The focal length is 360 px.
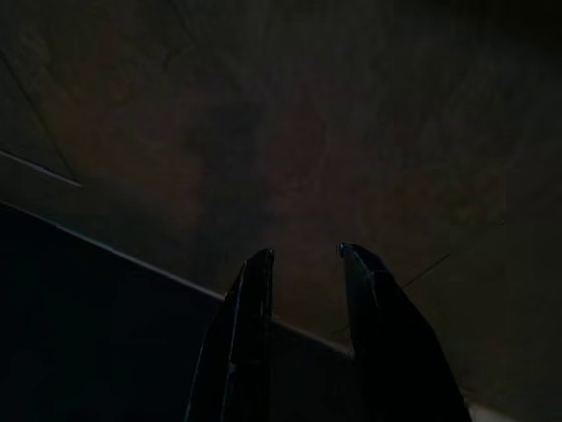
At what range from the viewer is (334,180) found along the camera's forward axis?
11.18 inches

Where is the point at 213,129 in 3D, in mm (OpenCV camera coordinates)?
(-54, -62, 286)

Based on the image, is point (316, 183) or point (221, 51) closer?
point (221, 51)

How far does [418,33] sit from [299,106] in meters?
0.086

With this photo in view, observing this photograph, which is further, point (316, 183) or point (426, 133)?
point (316, 183)

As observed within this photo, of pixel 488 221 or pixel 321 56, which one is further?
pixel 488 221

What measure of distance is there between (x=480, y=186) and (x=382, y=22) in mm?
132

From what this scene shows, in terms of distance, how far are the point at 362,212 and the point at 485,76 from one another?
13.7cm

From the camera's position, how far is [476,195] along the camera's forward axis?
252 mm

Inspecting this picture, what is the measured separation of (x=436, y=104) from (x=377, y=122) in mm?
38

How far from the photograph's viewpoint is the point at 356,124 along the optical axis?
0.240 m

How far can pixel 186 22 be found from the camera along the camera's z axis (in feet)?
0.754

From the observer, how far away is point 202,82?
0.257 metres

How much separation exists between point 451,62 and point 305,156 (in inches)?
4.66

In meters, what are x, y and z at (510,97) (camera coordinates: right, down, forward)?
(0.125, -0.060, 0.194)

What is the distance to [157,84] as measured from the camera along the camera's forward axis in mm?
274

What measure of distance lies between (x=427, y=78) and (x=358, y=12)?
5.3 cm

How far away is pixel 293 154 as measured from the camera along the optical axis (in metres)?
0.277

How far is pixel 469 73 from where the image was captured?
0.629ft

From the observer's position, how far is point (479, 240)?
0.281m

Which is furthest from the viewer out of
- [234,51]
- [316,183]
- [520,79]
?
[316,183]

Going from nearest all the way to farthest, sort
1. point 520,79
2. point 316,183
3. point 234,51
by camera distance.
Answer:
1. point 520,79
2. point 234,51
3. point 316,183

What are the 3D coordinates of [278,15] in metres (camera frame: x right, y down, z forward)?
(-0.002, -0.110, 0.205)
